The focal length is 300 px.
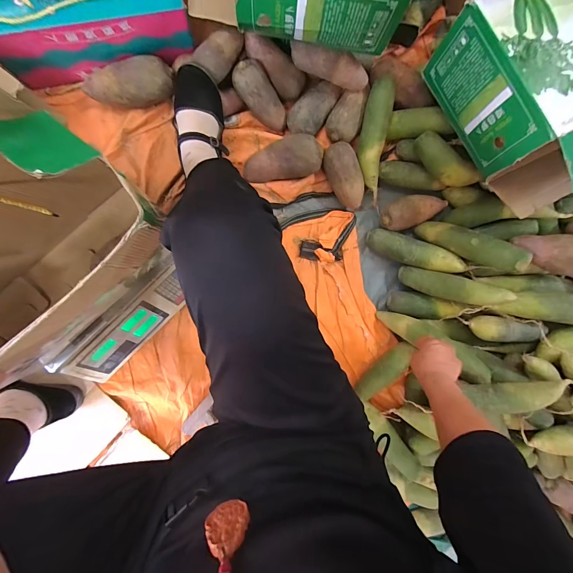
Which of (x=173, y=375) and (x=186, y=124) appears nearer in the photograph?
(x=186, y=124)

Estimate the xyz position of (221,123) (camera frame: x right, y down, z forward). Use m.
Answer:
(-0.128, -0.320, 0.595)

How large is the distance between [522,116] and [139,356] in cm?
83.8

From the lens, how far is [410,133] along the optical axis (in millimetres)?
653

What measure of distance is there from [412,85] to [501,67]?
0.200 metres

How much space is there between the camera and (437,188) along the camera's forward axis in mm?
685

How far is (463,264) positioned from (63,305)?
0.710m

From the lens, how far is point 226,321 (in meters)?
0.308

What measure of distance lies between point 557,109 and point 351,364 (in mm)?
592

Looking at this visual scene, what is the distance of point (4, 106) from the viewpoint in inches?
10.19

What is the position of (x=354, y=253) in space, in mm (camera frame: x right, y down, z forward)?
(162, -79, 722)

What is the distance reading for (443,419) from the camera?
15.44 inches

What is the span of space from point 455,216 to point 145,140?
71.3 centimetres

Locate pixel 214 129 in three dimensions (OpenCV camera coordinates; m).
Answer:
(-0.141, -0.306, 0.591)

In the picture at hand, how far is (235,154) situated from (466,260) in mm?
559

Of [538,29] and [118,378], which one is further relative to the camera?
[118,378]

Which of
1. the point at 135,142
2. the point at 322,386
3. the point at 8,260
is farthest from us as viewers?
the point at 135,142

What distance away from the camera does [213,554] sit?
0.722ft

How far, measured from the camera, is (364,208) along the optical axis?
2.347 ft

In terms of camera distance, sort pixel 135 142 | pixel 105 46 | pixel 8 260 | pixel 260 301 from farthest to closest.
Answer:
1. pixel 135 142
2. pixel 105 46
3. pixel 8 260
4. pixel 260 301

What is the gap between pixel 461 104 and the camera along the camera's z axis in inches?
21.98

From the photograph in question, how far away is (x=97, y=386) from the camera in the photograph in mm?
667

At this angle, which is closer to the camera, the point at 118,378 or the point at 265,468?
the point at 265,468
